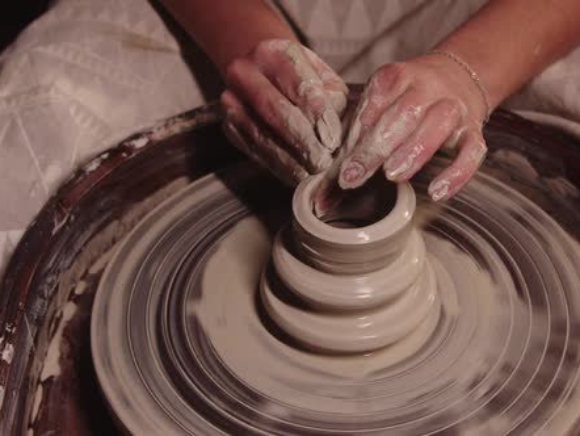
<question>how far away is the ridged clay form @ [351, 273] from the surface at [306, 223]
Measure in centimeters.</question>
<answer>4.4</answer>
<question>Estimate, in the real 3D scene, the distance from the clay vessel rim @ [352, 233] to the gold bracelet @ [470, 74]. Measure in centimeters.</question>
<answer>20.8</answer>
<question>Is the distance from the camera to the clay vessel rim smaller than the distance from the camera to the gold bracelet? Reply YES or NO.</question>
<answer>YES.</answer>
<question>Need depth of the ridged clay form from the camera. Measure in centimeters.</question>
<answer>71.4</answer>
